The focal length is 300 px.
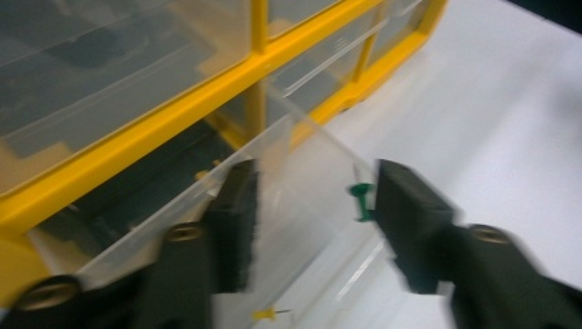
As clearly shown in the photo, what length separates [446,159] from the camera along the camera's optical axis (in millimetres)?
273

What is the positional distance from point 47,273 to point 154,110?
0.073 m

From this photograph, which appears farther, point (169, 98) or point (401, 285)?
point (401, 285)

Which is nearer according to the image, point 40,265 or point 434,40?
point 40,265

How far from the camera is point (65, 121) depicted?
97 millimetres

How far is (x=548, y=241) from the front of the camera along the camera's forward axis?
23.9 cm

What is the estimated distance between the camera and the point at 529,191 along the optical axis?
0.262 meters

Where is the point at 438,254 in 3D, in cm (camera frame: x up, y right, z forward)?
(-2.2, 3.6, 7.3)

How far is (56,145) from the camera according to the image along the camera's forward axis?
100 mm

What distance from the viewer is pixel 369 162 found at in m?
0.264

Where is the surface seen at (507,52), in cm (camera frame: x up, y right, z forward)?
(13.8, 26.7, 36.4)

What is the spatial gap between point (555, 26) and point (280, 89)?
45.6 cm

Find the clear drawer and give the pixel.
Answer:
(302, 226)

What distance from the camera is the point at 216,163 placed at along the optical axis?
22.7cm

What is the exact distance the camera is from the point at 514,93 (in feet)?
1.072

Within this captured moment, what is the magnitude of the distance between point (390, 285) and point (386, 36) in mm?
213

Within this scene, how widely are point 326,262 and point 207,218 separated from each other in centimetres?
15.9

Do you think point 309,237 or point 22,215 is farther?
point 309,237

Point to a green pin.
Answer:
(360, 200)
